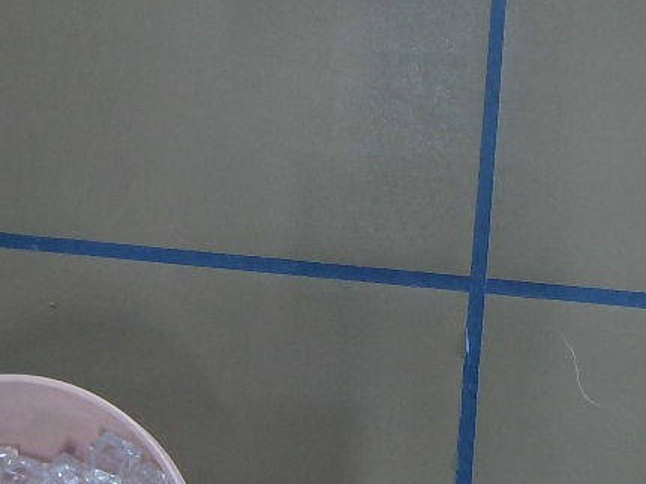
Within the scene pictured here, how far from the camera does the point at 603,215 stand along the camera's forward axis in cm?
44.3

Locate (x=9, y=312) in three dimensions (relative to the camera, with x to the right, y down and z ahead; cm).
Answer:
(-20.1, 4.6, 46.5)

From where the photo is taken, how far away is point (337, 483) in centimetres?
41.6

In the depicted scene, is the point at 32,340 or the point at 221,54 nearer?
the point at 32,340

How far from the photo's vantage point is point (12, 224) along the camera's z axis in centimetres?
48.1

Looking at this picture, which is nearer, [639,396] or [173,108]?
[639,396]

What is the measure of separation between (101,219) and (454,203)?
0.235 m

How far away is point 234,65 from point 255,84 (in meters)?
0.021

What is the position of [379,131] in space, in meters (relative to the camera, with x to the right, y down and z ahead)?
(0.039, -0.076, 0.474)

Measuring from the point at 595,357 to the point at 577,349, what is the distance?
12 mm

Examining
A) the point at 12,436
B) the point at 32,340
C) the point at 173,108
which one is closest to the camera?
the point at 12,436

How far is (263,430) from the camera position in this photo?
0.428 m

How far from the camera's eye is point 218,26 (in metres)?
0.507

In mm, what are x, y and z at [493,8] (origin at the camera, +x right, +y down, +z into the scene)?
(122, -167, 491)

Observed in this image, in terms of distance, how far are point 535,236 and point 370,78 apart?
0.158 m

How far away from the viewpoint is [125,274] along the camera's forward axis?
46.4 cm

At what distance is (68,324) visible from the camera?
0.459 metres

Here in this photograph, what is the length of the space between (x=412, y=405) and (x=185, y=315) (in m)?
0.156

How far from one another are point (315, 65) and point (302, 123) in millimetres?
45

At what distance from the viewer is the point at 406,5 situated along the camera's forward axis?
49.8cm

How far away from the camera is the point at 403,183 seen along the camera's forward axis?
463 millimetres

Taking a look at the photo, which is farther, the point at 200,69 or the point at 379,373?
the point at 200,69

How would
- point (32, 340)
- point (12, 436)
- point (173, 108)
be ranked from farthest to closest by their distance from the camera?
point (173, 108), point (32, 340), point (12, 436)
